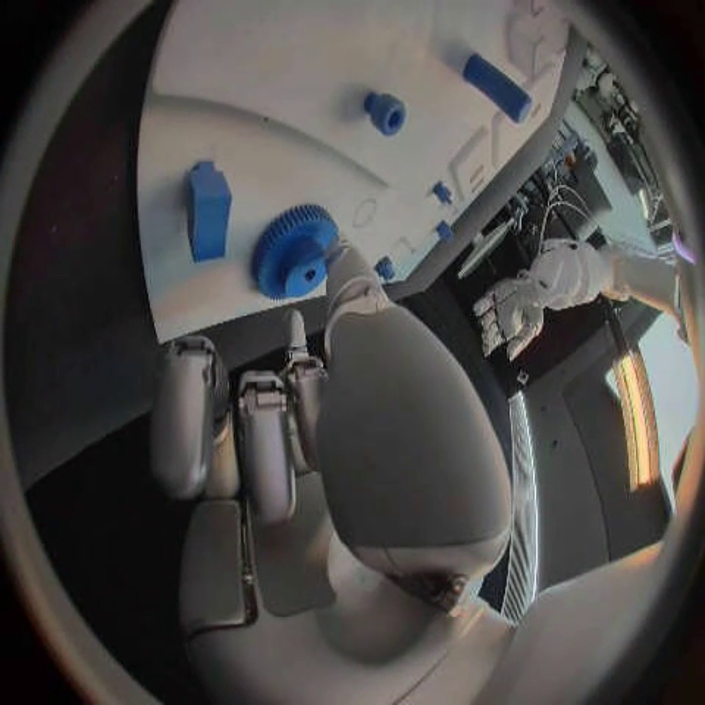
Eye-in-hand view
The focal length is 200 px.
What distance is pixel 247,293 from the camera at in inches? Round it.
Pixel 247,293 sits about 5 inches away.
Looking at this photo, would you say pixel 265,225 is nearer to the camera than pixel 410,232? Answer yes or no.
Yes
How much is the distance from pixel 335,225 to pixel 247,293 in inches? Round it.
Just about 3 inches.
How far apart are pixel 395,163 and pixel 265,225 in real space, point to point in inches? Round it.
roughly 4 inches
Camera-to-pixel 395,163 range in inches? Round it.
Depth: 4 inches.
Which sits closer to the camera, pixel 273,197 or pixel 335,225, in this frame?
The nearer one is pixel 273,197.
How far is it from pixel 410,232 over to pixel 270,235 in inches? Round it.
I get 8 inches.
In this picture, how far from the camera is pixel 270,235 in inches? Round it.
Looks like 4 inches.
